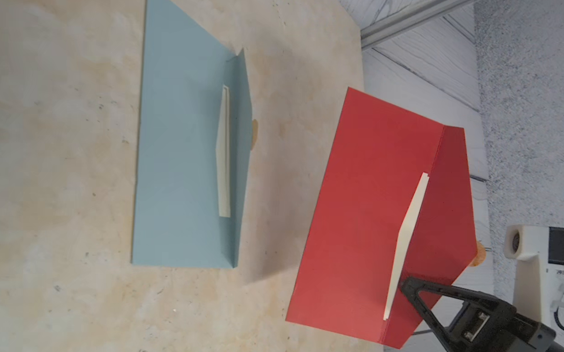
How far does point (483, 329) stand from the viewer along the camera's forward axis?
0.877ft

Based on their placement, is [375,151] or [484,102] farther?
[484,102]

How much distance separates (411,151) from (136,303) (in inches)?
10.68

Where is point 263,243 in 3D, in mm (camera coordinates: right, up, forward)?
(-23, -77, 354)

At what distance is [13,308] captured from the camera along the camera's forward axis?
0.149 m

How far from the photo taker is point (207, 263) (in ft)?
0.906

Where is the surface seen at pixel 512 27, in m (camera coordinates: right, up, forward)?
(0.422, 0.249, 0.665)

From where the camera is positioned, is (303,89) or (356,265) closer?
(356,265)

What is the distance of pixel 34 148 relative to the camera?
17.5cm

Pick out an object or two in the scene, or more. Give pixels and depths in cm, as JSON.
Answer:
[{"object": "cream card", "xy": [405, 240], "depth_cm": 29.8}, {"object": "light blue envelope", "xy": [183, 152], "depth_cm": 27.3}]

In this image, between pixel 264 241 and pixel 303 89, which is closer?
pixel 264 241

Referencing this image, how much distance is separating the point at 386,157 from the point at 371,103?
4.9 cm

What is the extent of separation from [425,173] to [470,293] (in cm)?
10.8

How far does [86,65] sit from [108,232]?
4.31 inches

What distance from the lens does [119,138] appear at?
0.224m

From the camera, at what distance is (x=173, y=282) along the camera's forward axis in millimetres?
241

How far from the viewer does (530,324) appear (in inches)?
10.17

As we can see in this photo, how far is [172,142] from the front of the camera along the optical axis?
26.4cm
